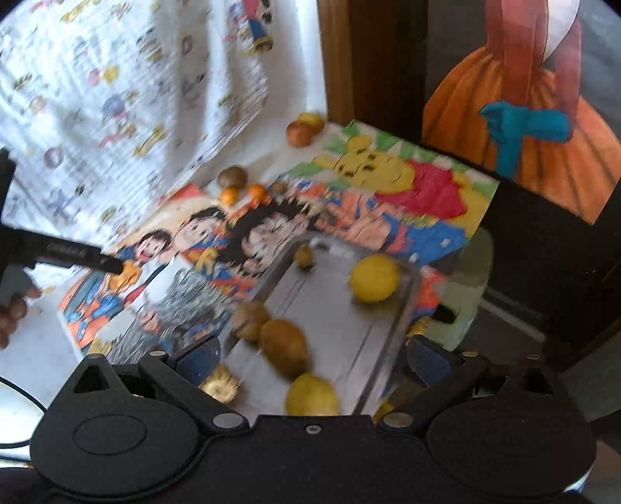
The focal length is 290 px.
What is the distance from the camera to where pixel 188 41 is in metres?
0.348

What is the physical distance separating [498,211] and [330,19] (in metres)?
0.696

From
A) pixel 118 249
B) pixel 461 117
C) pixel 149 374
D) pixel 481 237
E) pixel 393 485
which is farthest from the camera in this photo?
pixel 481 237

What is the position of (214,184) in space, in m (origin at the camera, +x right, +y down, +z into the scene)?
(-0.207, -0.171, 0.565)

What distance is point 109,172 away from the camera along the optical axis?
36.3cm

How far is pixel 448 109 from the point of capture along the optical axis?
63.4 cm

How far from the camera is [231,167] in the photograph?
51.5cm

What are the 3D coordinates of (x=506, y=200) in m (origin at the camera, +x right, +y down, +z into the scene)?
(0.563, -0.192, 0.695)

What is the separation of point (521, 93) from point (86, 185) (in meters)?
0.905

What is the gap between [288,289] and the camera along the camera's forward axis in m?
0.387

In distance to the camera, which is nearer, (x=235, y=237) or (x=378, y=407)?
(x=378, y=407)

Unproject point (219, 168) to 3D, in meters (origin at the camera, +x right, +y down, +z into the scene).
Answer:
(-0.201, -0.209, 0.574)

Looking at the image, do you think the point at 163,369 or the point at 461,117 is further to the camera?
the point at 461,117

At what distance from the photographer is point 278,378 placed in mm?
310

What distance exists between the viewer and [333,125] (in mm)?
661

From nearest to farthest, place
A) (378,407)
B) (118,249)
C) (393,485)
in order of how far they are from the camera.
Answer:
(393,485) < (378,407) < (118,249)

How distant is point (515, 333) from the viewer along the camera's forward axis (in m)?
0.892

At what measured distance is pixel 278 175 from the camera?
56.3cm

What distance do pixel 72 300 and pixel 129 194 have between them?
0.225 m

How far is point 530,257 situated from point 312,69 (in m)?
0.851

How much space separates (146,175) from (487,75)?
771 mm

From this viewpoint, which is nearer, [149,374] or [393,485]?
[393,485]

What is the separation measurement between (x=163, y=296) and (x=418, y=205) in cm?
43.2
